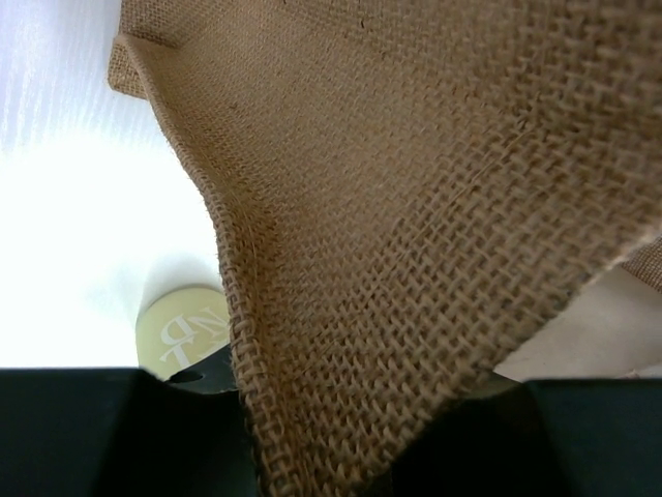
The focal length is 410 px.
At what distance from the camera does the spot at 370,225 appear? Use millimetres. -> 87 mm
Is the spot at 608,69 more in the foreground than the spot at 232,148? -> Yes
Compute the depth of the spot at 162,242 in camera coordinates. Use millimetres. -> 275 mm
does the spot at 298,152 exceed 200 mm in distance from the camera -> No
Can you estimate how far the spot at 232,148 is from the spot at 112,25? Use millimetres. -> 140 mm
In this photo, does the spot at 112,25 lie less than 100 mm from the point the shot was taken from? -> No
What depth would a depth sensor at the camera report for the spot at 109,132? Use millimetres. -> 231 mm
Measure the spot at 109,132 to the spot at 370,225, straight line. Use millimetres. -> 209 mm
